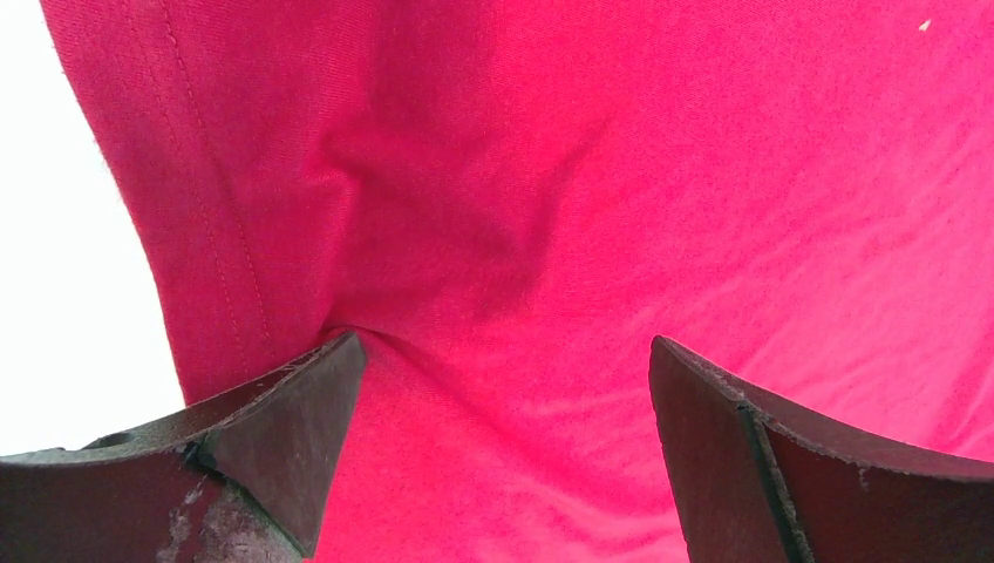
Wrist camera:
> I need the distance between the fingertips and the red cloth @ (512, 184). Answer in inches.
1.9 in
